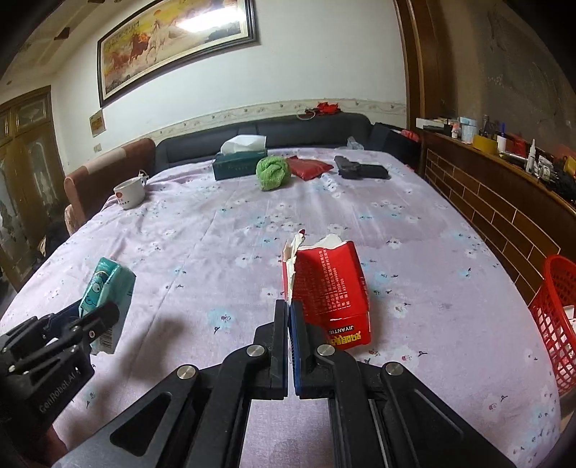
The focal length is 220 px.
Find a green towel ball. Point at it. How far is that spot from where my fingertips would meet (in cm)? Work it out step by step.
Where the fingertips would meet: at (285, 309), depth ~ 12.9 cm
Green towel ball: at (273, 172), depth ~ 41.8 cm
Forward = object depth - fingertip depth = 41.8 - 12.9 = 28.9 cm
Right of the fingertips ~ -2.3 cm
Down from the fingertips ~ -18.7 cm
Distance = sqrt(forward**2 + right**2 + down**2) = sqrt(28.9**2 + (-2.3)**2 + (-18.7)**2) = 34.5 cm
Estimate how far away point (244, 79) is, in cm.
137.8
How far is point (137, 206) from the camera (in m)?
0.474
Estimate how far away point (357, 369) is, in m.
0.065
